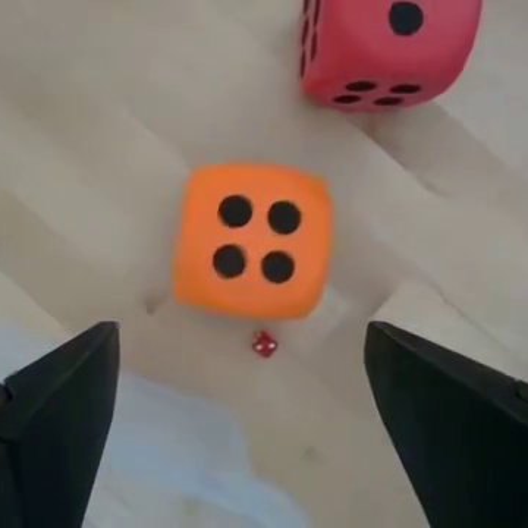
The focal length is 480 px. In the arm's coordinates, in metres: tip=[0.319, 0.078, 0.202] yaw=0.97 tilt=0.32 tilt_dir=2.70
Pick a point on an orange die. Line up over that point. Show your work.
Orange die: at (255, 232)
Going straight down, the gripper lands at: (238, 285)
Offset right in the picture ≈ 0.009 m
Offset up in the picture ≈ 0.026 m
Picture right, in the arm's axes = (cos(yaw), sin(yaw)) = (cos(0.97), sin(0.97)) = (0.565, 0.825)
Picture up, in the arm's axes = (-sin(yaw), cos(yaw)) = (-0.825, 0.565)
Move = offset right × picture right + offset up × picture up = 0.009 × (0.565, 0.825) + 0.026 × (-0.825, 0.565) = (-0.016, 0.022) m
Goal = tip + move = (0.319, 0.078) + (-0.016, 0.022) = (0.303, 0.100) m
Length of the move = √((-0.016)² + 0.022²) = 0.027 m
Lined up before moving (within 0.02 m)? 0.027 ≥ 0.02, so no
